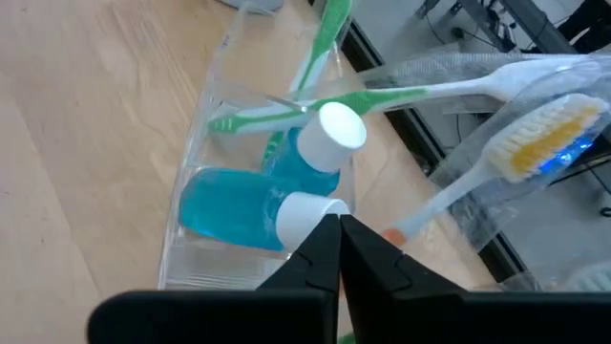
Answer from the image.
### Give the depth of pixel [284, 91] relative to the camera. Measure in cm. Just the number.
25.2

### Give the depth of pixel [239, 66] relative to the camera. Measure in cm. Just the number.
23.7

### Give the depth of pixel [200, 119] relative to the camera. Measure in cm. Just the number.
20.7

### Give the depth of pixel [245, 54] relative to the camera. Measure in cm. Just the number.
24.4

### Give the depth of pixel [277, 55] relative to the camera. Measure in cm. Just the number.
25.9

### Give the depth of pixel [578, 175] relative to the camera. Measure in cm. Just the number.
234.8

